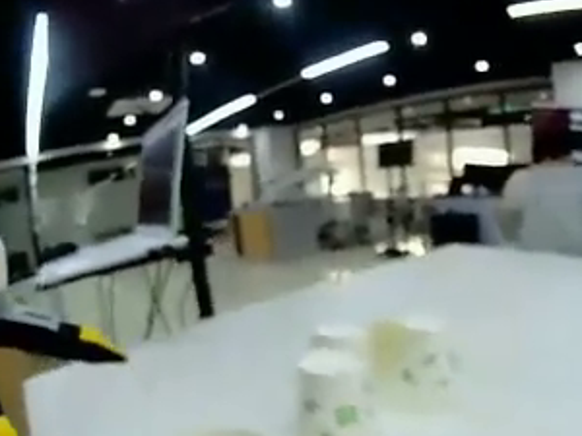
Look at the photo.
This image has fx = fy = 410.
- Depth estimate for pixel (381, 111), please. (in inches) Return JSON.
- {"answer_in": 231.4}
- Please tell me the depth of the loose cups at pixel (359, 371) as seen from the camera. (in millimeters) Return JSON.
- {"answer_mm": 286}
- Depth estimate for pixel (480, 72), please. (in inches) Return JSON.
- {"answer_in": 207.3}
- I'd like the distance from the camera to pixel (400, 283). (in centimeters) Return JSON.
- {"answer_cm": 83.8}
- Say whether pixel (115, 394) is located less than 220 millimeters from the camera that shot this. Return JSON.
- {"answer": false}
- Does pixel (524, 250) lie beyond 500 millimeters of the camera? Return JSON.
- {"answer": true}
